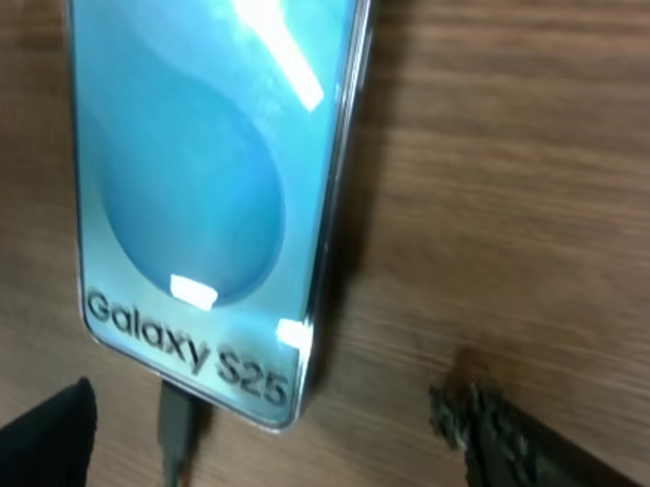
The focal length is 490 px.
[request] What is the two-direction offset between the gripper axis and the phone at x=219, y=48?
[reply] Left by 0.4 in, up by 2.6 in
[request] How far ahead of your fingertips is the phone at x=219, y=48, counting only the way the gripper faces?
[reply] 1.0 in
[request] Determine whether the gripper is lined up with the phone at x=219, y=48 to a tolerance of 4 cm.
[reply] No
